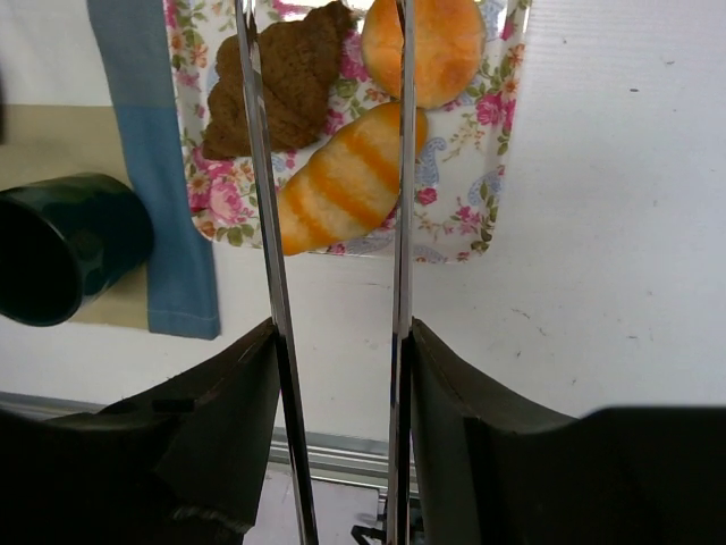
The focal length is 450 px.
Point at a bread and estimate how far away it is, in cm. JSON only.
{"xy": [342, 195], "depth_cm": 27.0}
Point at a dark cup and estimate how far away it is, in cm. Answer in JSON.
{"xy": [76, 232], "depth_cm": 26.9}
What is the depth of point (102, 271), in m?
0.290
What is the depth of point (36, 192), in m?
0.267
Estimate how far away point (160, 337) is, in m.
0.388
